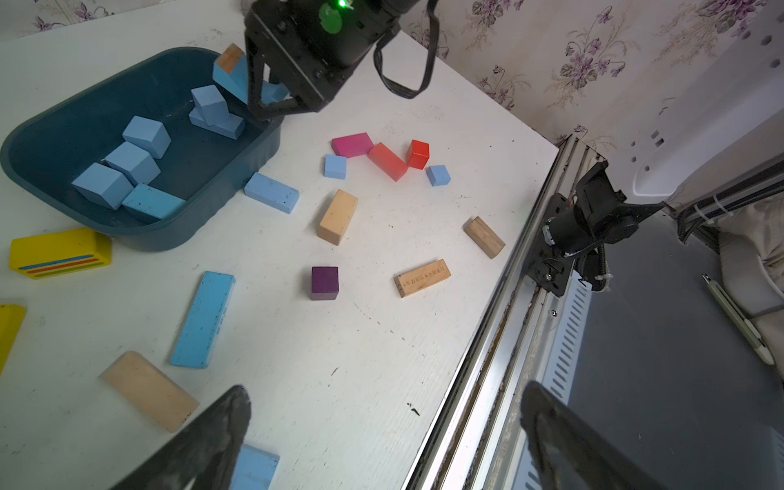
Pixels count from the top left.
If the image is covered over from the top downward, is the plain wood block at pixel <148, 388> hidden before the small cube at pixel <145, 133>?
no
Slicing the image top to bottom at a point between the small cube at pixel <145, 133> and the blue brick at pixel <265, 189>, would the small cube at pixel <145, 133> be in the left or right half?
left
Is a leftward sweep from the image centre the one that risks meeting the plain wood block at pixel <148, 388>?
yes
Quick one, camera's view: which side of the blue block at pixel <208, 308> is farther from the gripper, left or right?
left
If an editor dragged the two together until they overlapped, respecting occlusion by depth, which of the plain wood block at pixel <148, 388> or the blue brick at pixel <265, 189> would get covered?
the blue brick
